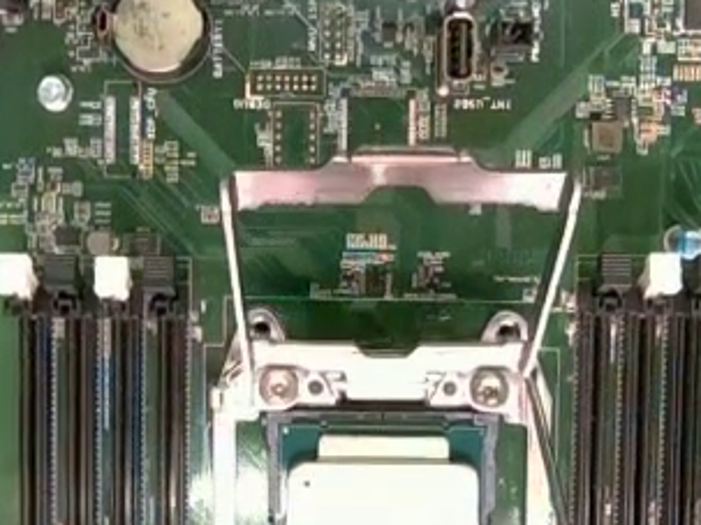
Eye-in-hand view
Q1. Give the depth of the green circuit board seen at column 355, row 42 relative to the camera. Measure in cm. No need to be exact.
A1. Somewhere near 21 centimeters.

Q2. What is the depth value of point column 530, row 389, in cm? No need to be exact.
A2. Around 20 centimeters.

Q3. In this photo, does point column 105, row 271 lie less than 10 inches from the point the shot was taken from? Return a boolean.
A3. true

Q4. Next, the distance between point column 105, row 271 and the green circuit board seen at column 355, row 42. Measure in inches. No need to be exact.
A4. Around 3 inches.

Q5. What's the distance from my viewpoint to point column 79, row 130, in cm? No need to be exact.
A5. Point column 79, row 130 sits about 20 centimeters away.

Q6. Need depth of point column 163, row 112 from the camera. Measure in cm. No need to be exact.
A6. 20 centimeters from the camera.

